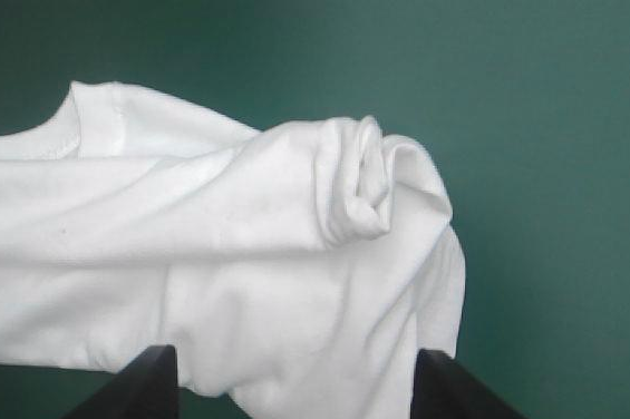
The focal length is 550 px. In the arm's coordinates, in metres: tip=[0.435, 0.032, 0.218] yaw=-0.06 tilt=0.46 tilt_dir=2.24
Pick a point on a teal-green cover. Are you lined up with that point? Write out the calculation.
Teal-green cover: pixel (535, 111)
Where the gripper would land: (367, 320)
Gap right in the picture ≈ 0.061 m
Gap up in the picture ≈ 0.087 m
Picture right, in the arm's axes = (cos(yaw), sin(yaw)) = (cos(-0.06), sin(-0.06)) = (0.998, -0.060)
Picture up, in the arm's axes = (-sin(yaw), cos(yaw)) = (0.060, 0.998)
Move = gap right × picture right + gap up × picture up = 0.061 × (0.998, -0.060) + 0.087 × (0.060, 0.998) = (0.066, 0.083) m
New position = tip + move = (0.435, 0.032) + (0.066, 0.083) = (0.501, 0.115) m
Length of the move = √(0.066² + 0.083²) = 0.106 m
Lined up (within 0.02 m)? 0.106 ≥ 0.02, so no
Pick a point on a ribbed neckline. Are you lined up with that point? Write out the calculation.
Ribbed neckline: pixel (61, 139)
Where the gripper would land: (367, 320)
Gap right in the picture ≈ -0.171 m
Gap up in the picture ≈ 0.080 m
Picture right, in the arm's axes = (cos(yaw), sin(yaw)) = (cos(-0.06), sin(-0.06)) = (0.998, -0.060)
Picture up, in the arm's axes = (-sin(yaw), cos(yaw)) = (0.060, 0.998)
Move = gap right × picture right + gap up × picture up = -0.171 × (0.998, -0.060) + 0.080 × (0.060, 0.998) = (-0.166, 0.090) m
New position = tip + move = (0.435, 0.032) + (-0.166, 0.090) = (0.269, 0.122) m
Length of the move = √((-0.166)² + 0.090²) = 0.189 m
Lined up (within 0.02 m)? 0.189 ≥ 0.02, so no
